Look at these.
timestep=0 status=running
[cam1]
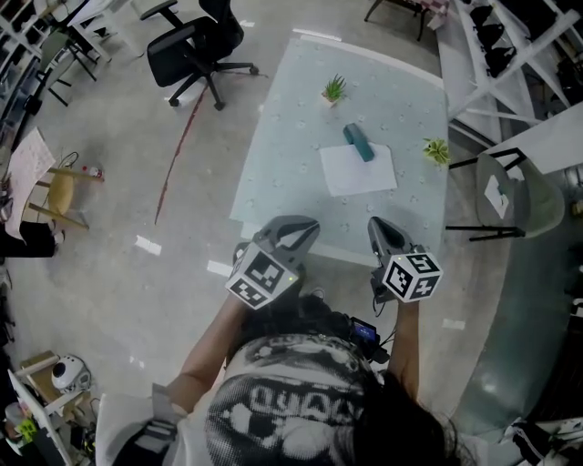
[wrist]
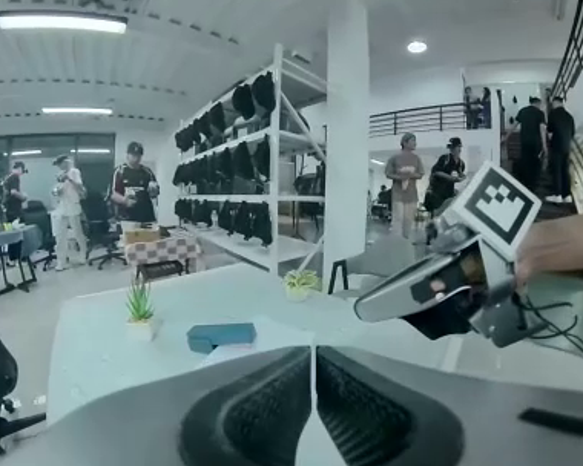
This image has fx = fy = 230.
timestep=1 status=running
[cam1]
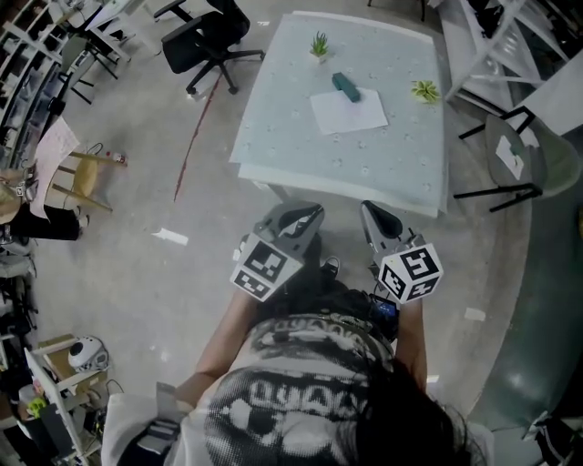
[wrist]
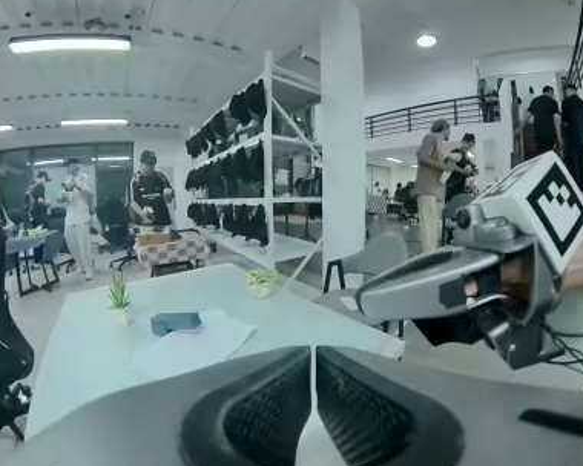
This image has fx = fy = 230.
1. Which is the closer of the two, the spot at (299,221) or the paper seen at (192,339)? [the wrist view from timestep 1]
The paper seen at (192,339)
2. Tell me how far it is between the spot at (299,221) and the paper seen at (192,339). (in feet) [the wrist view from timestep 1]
About 12.8 ft
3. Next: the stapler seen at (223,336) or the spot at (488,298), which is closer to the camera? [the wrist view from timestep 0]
The spot at (488,298)
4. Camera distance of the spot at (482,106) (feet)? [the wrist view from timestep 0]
About 15.1 ft
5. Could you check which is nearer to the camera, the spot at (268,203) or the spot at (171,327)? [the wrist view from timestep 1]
The spot at (171,327)
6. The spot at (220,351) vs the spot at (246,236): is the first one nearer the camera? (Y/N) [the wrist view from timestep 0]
Y
